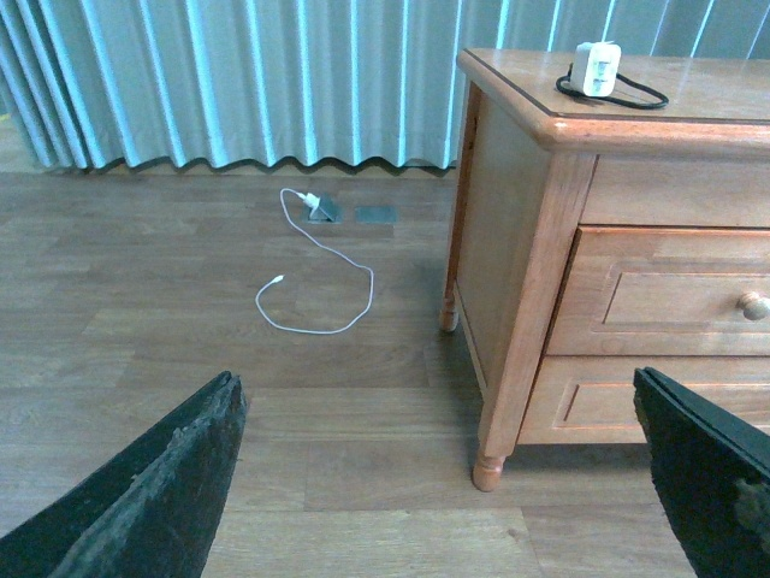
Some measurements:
Estimate the charger at column 596, row 69's real width, not how big it looks in the image.
Options: 0.02 m | 0.04 m
0.04 m
Checking: how far is the floor socket at column 375, row 213 from the charger at column 596, row 69?
Options: 0.63 m | 0.36 m | 1.96 m | 1.11 m
1.11 m
